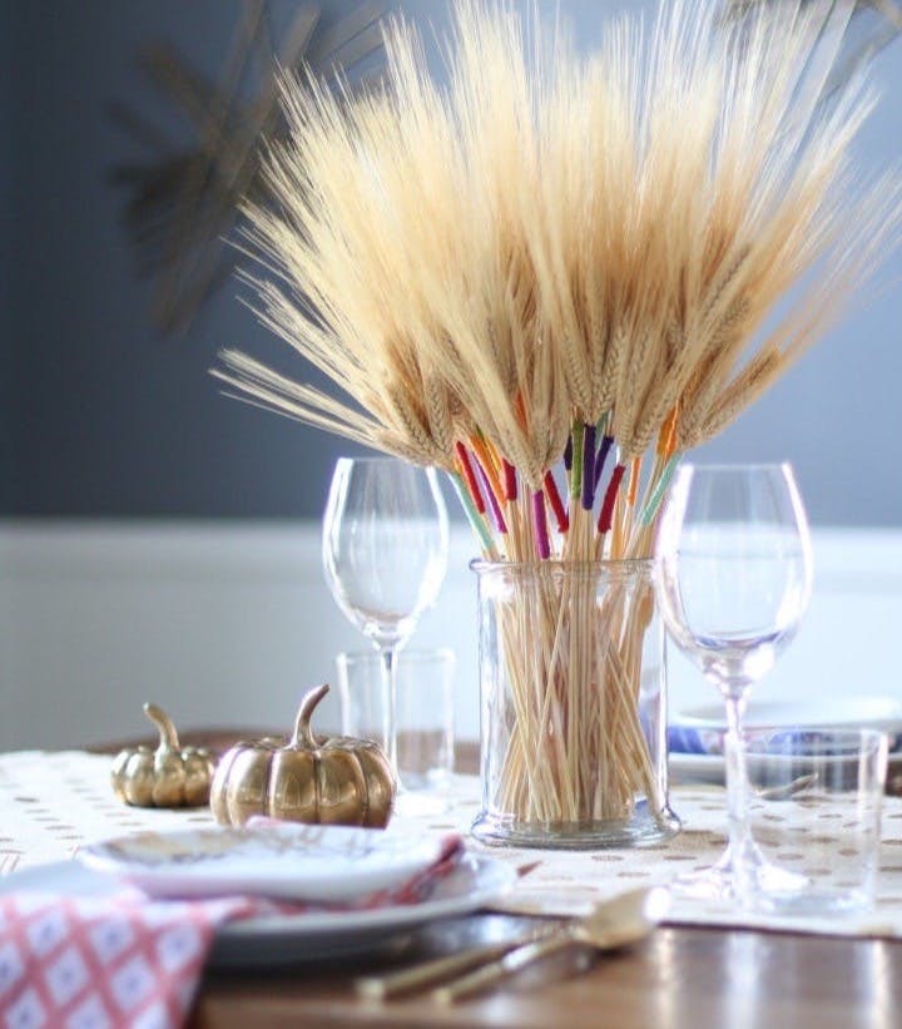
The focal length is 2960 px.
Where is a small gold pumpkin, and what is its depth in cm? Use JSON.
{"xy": [305, 778], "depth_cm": 163.9}
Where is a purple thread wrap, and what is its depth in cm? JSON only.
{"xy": [588, 468], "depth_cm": 167.2}
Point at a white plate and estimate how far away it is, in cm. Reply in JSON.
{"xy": [266, 861], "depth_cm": 139.6}
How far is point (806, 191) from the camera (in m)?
1.615
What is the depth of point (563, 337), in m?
1.603
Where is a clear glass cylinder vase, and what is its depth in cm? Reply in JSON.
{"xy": [571, 705], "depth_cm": 164.3}
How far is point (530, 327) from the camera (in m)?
1.626
